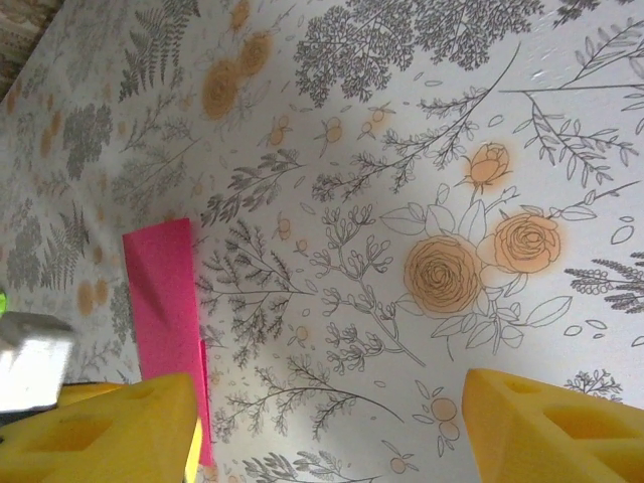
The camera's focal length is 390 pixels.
Q: does the fern-print cloth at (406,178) fall within 0.22 meters of gripper tips
(yes/no)
A: yes
